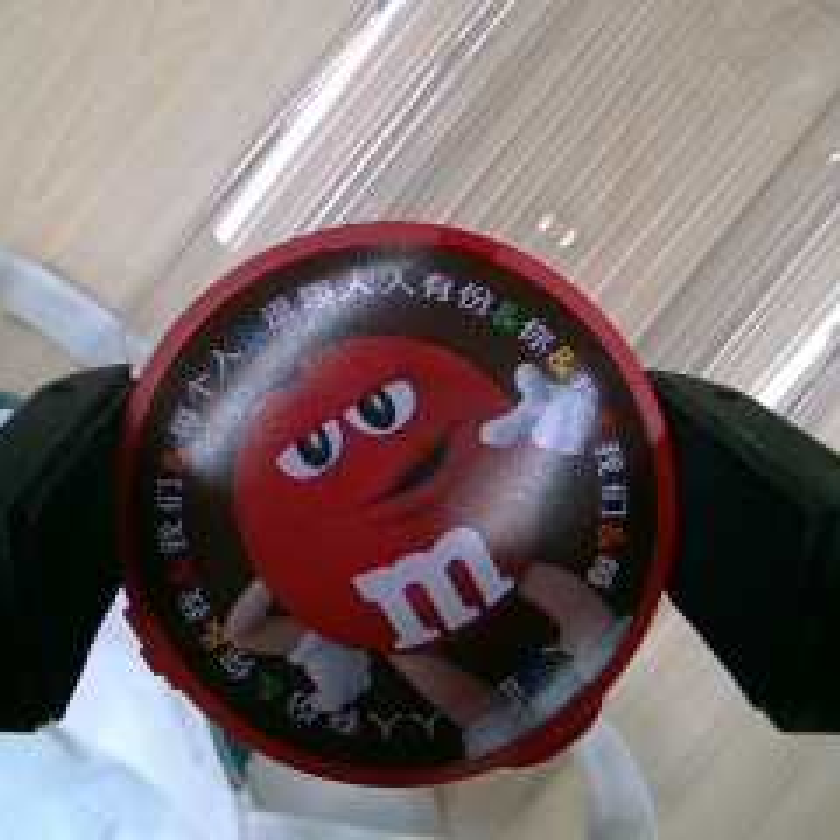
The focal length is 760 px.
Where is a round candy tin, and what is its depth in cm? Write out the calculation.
Pixel: (400, 481)
Opposite edges: (397, 222), (397, 782)
Size in the image = 782 - 222 = 560 px
Actual size ≈ 6.5 cm
Depth = focal length × actual size / size in the image = 760 × 6.5 / 560 = 8.8 cm
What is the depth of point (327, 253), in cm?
8.8
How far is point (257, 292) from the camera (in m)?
0.089
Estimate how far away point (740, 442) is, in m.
0.083
